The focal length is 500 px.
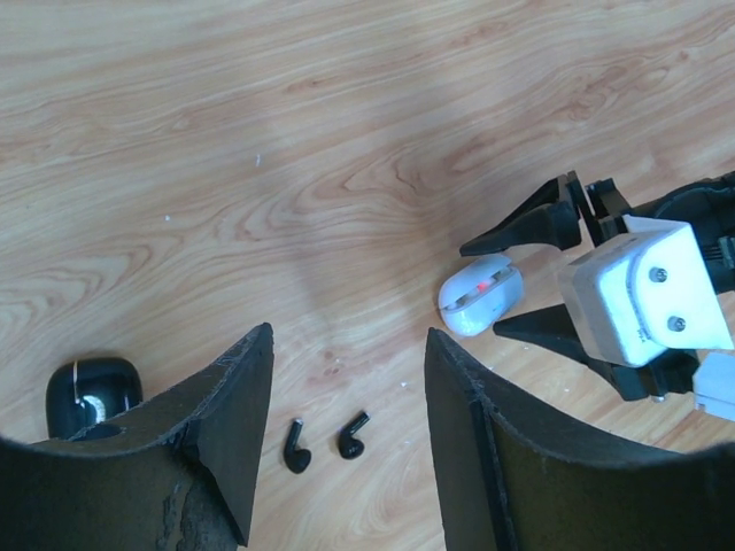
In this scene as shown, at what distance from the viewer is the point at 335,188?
323 millimetres

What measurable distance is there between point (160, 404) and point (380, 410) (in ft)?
0.84

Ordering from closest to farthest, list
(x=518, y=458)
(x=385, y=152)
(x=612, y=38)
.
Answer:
(x=518, y=458), (x=385, y=152), (x=612, y=38)

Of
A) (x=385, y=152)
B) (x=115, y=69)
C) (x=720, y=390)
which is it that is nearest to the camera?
(x=720, y=390)

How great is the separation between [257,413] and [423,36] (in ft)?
1.03

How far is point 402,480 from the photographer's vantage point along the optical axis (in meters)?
0.34

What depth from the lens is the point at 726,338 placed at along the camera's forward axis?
188 millimetres

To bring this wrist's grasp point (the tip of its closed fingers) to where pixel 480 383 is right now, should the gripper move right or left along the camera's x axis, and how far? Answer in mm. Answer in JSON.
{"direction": "right", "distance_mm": 29}

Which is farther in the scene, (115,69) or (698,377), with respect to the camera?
(115,69)

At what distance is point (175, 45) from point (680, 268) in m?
0.28

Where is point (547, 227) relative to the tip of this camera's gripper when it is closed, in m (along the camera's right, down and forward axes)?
(0.098, -0.043, 0.109)

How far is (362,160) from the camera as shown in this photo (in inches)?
13.01

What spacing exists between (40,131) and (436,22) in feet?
0.87

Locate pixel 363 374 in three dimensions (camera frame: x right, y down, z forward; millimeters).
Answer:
(-3, 65, 327)

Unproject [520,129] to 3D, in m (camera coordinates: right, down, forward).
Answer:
(0.117, -0.113, 0.385)

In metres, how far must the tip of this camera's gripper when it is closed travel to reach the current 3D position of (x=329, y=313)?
0.17

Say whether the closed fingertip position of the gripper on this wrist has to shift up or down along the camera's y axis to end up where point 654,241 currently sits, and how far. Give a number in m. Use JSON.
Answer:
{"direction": "up", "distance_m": 0.031}

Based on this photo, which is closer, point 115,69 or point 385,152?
point 115,69

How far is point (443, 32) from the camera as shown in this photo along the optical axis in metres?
0.36

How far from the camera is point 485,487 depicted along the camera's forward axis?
82mm

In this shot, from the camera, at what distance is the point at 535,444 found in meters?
0.07

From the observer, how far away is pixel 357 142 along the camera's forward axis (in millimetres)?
330

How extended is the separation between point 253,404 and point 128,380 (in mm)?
170

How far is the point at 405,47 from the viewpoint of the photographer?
1.136ft

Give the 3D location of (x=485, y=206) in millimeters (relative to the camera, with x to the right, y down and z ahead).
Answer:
(87, -51, 370)

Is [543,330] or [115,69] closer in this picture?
[115,69]

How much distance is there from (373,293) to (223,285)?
0.10 meters
